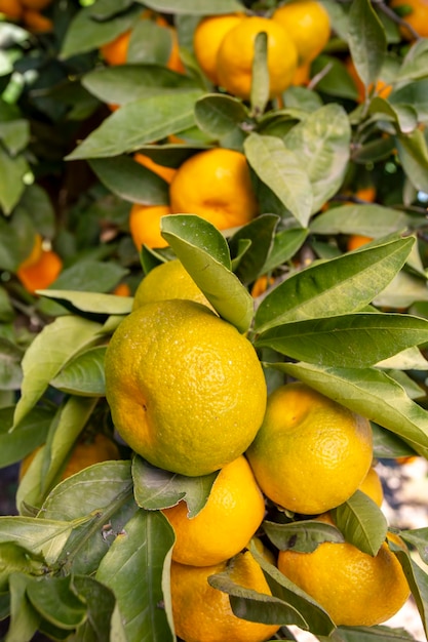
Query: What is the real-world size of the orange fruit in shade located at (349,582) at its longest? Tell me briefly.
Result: Somewhere around 6.0 cm.
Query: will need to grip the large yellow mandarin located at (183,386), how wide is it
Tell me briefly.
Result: roughly 7.3 cm
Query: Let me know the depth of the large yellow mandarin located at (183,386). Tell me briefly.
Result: Approximately 39.7 cm.
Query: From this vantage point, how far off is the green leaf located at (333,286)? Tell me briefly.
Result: Estimated at 43.6 cm.
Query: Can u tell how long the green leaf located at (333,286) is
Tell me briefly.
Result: About 7.7 cm.
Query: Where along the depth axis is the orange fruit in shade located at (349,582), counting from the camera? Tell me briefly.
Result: Its depth is about 43.8 cm.
